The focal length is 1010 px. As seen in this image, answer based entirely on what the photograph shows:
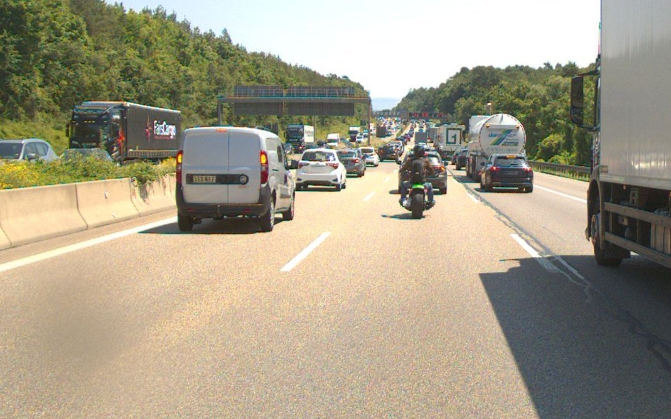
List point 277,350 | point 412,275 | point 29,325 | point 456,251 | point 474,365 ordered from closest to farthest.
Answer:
point 474,365 → point 277,350 → point 29,325 → point 412,275 → point 456,251

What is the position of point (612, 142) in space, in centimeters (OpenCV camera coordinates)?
(348, -80, 1247)

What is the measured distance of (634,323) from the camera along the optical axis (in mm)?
9025

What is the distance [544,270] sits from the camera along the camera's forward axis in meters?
13.0

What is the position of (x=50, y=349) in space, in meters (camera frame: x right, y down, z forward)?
(-2.15, 1.01, 8.06)

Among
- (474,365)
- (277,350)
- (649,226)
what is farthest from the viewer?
(649,226)

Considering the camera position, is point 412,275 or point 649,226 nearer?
point 649,226

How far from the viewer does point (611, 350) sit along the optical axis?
25.5 feet

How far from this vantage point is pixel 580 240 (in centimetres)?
1748

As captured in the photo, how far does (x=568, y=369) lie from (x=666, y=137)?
11.5ft

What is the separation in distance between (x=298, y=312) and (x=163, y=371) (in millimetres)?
2752

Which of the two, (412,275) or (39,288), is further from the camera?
(412,275)

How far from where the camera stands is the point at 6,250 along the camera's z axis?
51.0 ft

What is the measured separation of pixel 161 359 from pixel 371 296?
137 inches

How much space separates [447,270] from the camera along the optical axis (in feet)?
42.8

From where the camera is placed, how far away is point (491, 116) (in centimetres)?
5023

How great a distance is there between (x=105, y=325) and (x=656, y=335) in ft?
15.6

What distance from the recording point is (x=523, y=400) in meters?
6.28

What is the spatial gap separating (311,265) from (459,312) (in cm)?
441

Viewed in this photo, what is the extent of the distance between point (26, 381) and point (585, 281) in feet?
22.9

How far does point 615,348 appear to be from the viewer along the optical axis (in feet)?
25.9

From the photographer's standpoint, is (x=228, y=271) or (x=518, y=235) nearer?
(x=228, y=271)

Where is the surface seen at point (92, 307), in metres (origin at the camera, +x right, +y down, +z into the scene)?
(-2.34, 0.90, 10.24)
